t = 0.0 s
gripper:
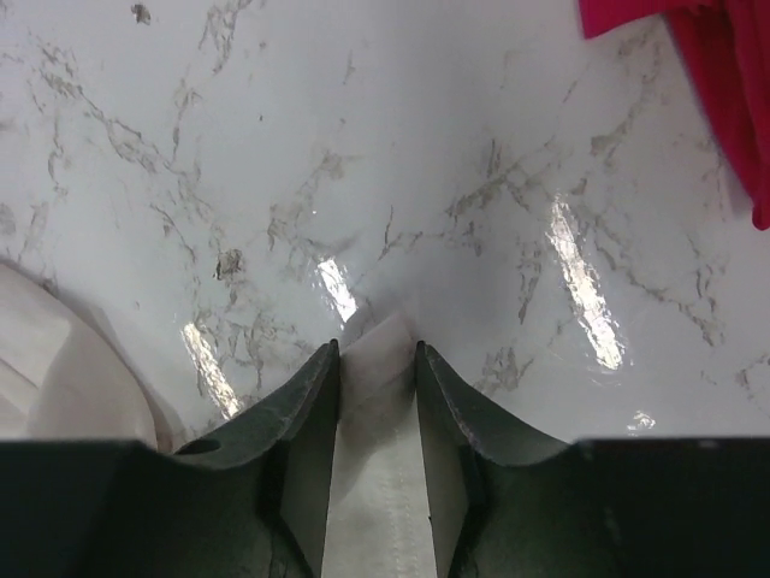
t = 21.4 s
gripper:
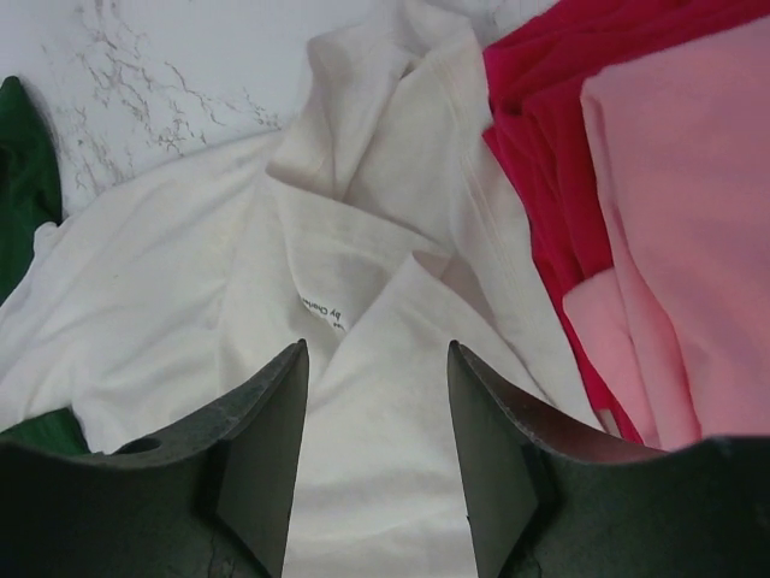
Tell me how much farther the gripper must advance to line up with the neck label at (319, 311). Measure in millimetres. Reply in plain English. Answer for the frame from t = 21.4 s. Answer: For the fingertips to be even with the neck label at (319, 311), the arm must advance 100 mm.
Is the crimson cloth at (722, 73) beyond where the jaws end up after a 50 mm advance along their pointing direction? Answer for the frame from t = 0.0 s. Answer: no
